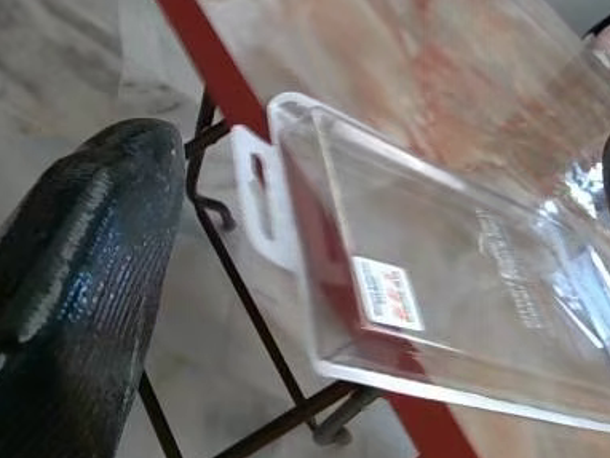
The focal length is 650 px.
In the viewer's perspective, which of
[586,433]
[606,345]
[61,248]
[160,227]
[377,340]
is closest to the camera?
[61,248]

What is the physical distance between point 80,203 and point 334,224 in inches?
5.67

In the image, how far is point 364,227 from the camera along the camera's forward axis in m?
0.22

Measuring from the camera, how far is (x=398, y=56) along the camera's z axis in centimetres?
35.5

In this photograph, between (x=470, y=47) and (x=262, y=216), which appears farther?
(x=470, y=47)

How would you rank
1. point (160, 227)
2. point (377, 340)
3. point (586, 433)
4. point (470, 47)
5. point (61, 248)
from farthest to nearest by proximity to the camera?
point (470, 47) > point (586, 433) > point (377, 340) > point (160, 227) > point (61, 248)

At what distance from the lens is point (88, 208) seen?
0.07m

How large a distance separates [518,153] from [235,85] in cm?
21.2

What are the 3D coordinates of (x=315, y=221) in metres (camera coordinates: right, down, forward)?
(0.003, -0.003, 0.205)

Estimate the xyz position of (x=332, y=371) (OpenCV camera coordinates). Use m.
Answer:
(0.007, 0.038, 0.175)

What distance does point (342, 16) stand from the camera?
33.7 centimetres

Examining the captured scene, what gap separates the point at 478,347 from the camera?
0.731 feet

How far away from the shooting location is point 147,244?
0.08 meters

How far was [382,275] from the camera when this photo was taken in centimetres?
19.8

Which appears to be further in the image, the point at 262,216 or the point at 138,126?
the point at 262,216

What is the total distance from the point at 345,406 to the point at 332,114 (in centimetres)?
59.3

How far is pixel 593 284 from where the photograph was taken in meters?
0.33

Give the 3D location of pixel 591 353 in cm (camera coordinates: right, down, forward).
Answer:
(12.1, 5.2, 27.7)

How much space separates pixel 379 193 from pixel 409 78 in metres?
0.13

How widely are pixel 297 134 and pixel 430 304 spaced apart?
0.07 metres

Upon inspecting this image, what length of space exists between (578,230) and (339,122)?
184 millimetres

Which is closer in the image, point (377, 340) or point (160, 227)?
point (160, 227)

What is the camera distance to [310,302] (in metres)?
0.18
